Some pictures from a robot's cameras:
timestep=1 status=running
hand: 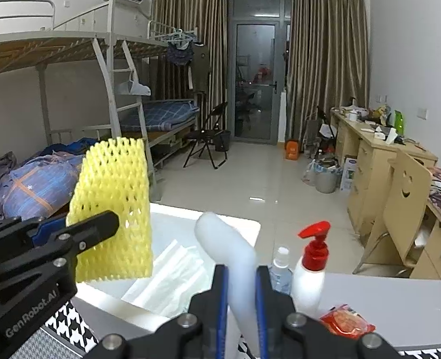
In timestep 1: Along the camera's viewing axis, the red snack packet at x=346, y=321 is 0.29m out.
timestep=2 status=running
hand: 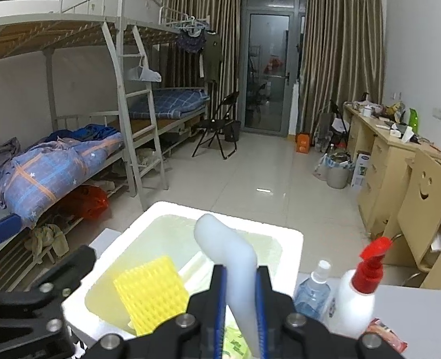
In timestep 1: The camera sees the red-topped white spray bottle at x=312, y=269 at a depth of 0.24m.
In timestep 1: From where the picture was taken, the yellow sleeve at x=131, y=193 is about 0.18m away.
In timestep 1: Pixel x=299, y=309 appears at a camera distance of 0.24m.
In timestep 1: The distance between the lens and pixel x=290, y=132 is 3.53m.
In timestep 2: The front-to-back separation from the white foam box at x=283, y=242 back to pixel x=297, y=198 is 1.87m.
